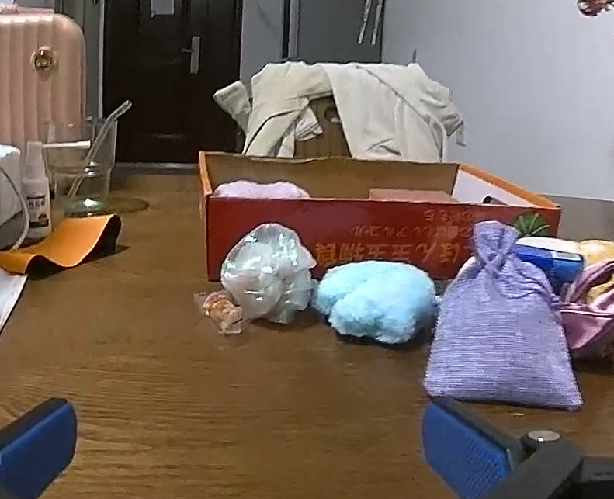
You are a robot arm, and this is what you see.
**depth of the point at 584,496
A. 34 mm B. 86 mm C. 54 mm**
B

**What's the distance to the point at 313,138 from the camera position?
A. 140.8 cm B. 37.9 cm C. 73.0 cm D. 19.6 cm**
A

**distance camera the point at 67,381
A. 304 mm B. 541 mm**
A

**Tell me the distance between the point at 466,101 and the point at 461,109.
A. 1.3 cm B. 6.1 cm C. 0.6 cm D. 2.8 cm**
B

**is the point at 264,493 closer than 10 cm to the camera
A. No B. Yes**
A

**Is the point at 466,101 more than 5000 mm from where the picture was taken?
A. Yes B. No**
B

